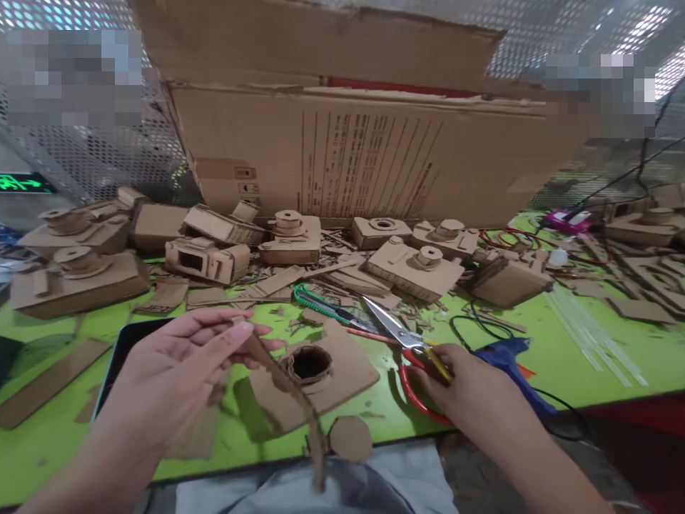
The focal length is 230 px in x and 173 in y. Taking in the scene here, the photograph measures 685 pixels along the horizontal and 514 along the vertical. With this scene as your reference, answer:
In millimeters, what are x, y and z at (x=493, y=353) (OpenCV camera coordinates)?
(220, 188, 353)

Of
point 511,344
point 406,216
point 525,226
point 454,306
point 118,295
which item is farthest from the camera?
point 525,226

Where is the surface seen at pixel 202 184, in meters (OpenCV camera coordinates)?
(-0.282, -0.192, 0.447)

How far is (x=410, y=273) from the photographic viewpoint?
1.378 ft

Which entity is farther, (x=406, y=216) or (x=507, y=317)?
(x=406, y=216)

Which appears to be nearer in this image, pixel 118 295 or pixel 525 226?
pixel 118 295

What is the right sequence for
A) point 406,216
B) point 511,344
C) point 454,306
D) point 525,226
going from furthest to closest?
point 525,226 → point 406,216 → point 454,306 → point 511,344

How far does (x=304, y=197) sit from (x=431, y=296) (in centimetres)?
36.1

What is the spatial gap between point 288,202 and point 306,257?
6.99 inches

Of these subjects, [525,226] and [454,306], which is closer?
[454,306]

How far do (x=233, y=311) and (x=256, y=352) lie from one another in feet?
0.164

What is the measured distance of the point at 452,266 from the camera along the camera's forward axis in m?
0.436

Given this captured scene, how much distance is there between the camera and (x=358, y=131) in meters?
0.408

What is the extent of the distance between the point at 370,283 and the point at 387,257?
0.074 m

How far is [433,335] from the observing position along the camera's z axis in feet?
1.273

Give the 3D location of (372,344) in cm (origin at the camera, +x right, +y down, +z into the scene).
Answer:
(4.6, 18.3, 36.3)

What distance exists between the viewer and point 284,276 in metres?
0.422

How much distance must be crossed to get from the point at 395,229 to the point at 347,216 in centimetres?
11.9

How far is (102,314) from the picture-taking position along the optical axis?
0.319 metres

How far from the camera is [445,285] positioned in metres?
0.410

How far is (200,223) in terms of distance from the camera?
385 millimetres

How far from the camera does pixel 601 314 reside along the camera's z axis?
0.490 m

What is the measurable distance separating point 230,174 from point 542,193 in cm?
100.9
